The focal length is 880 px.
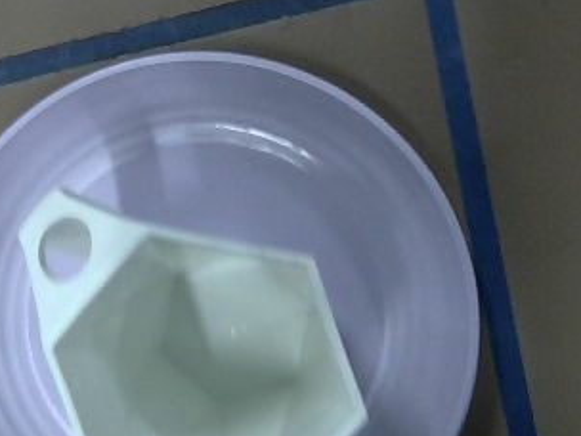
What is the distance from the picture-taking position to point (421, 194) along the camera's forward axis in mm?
317

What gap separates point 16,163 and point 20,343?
0.229 feet

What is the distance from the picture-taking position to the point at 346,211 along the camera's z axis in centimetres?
32.9

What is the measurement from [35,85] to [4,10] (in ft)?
0.101

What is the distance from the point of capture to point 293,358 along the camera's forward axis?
33.0 cm

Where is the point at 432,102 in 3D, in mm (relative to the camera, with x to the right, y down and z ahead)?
(52, -42, 334)

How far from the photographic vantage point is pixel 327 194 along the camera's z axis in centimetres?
33.0

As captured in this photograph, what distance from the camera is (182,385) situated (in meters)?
0.327

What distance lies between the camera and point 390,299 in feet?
1.078

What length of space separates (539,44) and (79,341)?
197mm

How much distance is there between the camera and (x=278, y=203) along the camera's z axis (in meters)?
0.332

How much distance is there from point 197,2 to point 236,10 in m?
0.015

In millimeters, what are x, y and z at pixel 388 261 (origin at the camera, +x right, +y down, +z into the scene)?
(36, 16, 327)

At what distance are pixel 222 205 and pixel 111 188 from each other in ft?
0.141

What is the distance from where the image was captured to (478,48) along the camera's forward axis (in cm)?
33.3

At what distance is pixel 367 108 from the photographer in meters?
0.311

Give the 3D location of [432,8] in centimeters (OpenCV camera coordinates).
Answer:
(5.1, -7.6, 33.3)

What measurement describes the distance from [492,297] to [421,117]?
0.234 feet
